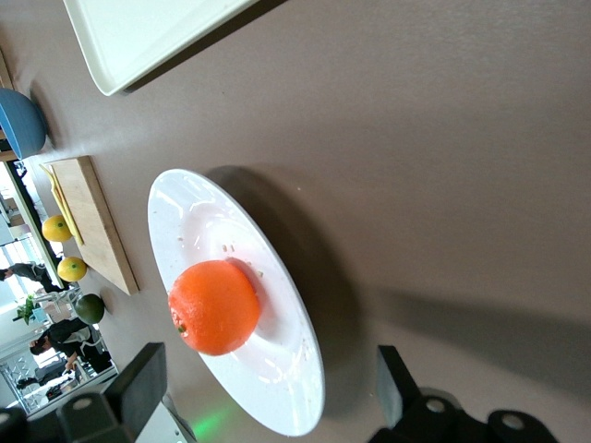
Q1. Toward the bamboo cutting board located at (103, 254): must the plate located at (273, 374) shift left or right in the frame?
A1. left

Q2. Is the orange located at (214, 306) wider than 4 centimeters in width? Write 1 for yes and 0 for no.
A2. 1

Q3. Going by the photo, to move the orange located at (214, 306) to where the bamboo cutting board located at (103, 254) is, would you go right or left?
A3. left

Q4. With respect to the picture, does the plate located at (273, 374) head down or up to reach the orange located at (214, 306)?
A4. up

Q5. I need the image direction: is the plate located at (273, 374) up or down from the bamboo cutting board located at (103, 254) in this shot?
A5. down

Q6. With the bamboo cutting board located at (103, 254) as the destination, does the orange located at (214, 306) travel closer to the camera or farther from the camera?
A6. farther

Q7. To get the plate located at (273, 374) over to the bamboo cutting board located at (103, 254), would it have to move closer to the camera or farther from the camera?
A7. farther

